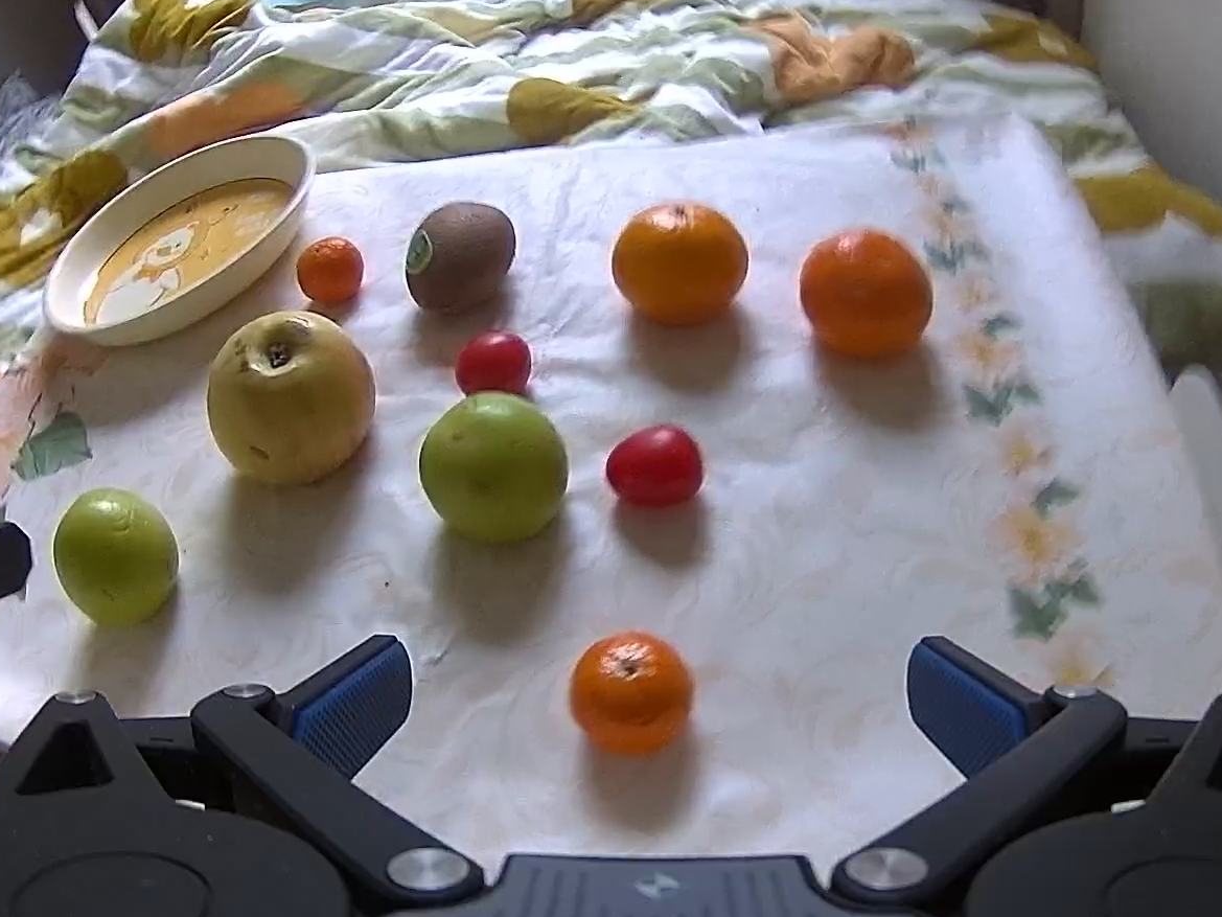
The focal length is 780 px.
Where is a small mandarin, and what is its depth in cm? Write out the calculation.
Location: (631, 690)
Edge pixels: (569, 693), (692, 693)
Span in the image = 692 - 569 = 123 px
Actual span: about 3.5 cm
Depth = focal length * actual span / span in the image = 780 * 3.5 / 123 = 22.2 cm
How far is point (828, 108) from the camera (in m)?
0.83
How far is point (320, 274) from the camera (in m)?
0.35
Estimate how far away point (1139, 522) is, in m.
0.25
